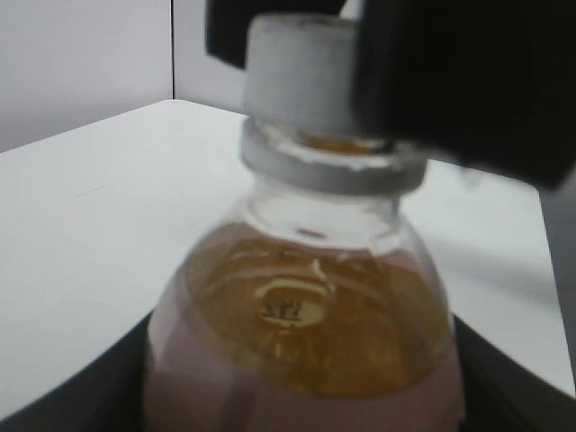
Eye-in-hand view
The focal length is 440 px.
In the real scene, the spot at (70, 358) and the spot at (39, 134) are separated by 44 cm, point to point.
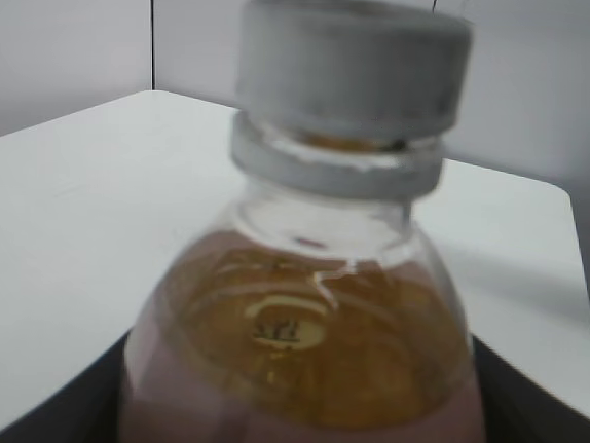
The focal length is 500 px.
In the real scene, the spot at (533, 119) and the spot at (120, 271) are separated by 48 cm, point to point.
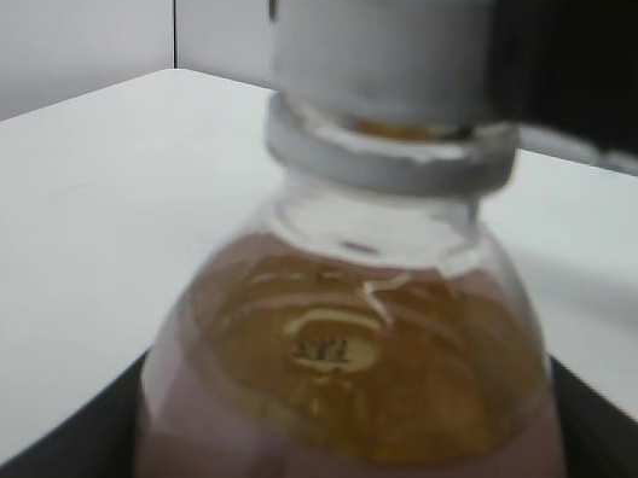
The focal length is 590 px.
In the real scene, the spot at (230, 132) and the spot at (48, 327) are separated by 30 cm, point to point.
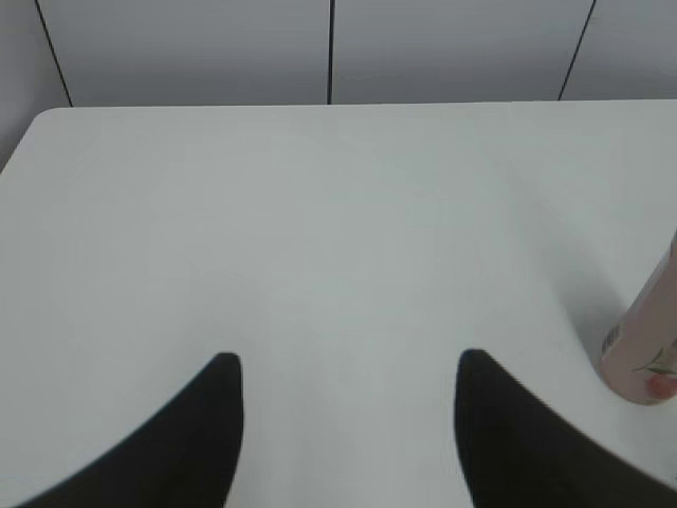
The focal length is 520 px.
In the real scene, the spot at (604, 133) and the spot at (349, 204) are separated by 39 cm, point to point.
